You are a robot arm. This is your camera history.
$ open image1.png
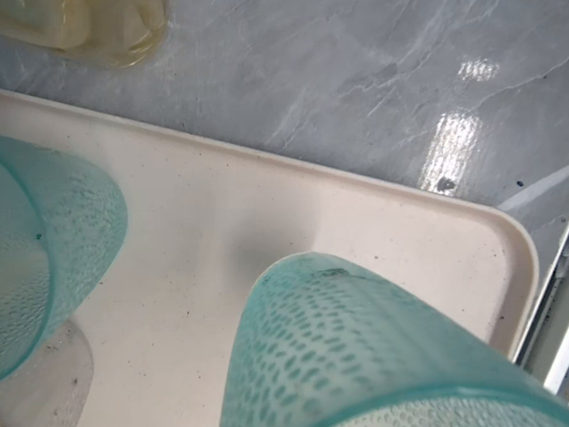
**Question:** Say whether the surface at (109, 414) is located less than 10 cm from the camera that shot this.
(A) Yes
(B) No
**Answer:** (B)

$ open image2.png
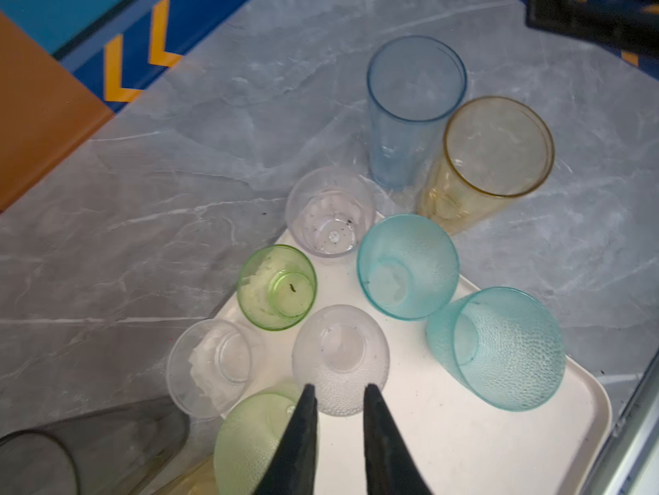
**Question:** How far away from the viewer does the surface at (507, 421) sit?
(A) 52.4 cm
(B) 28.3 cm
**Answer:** (B)

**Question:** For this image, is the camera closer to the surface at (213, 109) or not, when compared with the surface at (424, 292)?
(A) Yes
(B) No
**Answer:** (B)

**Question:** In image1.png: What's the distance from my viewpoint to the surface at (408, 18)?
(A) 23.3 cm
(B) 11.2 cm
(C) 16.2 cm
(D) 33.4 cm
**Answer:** (A)

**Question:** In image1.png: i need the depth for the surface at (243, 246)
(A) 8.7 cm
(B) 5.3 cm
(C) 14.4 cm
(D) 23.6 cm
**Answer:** (D)

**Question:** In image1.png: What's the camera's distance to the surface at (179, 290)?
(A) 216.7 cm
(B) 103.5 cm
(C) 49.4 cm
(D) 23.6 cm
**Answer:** (D)

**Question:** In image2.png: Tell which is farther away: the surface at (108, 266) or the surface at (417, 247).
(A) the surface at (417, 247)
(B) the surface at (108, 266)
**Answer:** (B)

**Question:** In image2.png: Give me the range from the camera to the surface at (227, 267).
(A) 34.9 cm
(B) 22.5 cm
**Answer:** (A)

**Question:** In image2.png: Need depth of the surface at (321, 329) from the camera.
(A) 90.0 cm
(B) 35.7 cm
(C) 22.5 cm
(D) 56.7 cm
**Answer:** (C)

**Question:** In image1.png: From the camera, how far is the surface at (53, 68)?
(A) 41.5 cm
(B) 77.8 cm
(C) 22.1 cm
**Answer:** (C)

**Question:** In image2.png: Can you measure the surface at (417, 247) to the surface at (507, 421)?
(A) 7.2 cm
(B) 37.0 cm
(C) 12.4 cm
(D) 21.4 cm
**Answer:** (D)

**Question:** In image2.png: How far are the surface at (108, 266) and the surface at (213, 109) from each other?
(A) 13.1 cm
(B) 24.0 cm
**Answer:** (B)

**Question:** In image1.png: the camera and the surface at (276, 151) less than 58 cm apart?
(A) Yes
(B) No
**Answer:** (A)

